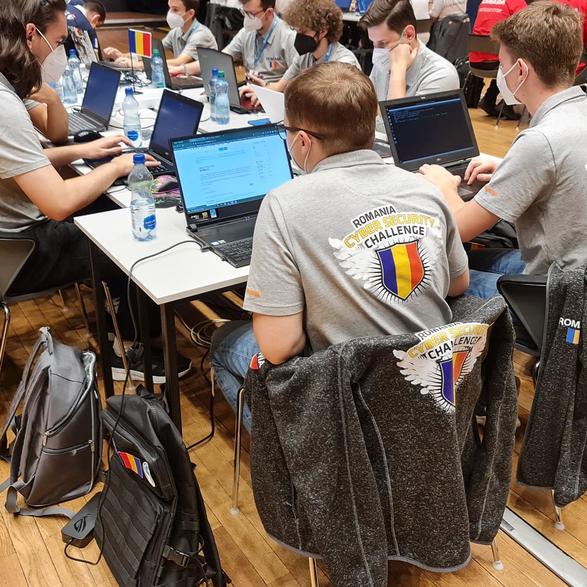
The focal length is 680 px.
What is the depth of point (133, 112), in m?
2.620
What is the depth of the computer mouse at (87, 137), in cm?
278.5
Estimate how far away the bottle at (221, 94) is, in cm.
303.7
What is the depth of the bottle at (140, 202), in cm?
174.8
